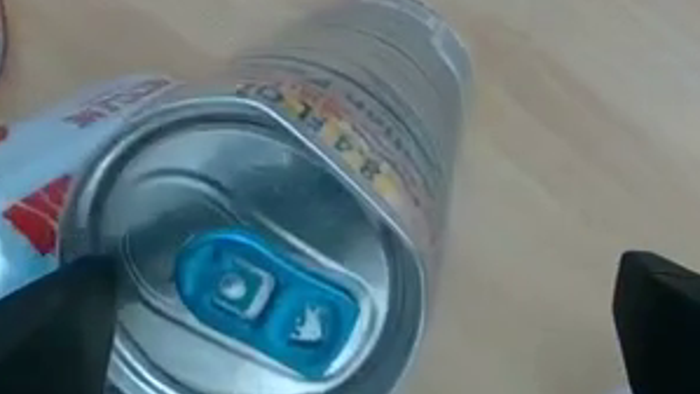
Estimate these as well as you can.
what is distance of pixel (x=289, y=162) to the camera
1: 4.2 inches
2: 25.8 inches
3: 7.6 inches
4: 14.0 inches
1
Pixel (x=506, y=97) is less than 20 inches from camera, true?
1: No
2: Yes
2
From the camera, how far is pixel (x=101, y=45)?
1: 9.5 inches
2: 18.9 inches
1
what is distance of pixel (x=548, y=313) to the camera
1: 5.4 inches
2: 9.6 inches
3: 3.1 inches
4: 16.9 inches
2
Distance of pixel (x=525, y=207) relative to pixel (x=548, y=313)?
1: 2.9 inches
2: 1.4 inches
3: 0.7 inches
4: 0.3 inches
2
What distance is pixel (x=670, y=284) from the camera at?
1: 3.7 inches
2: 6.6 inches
1
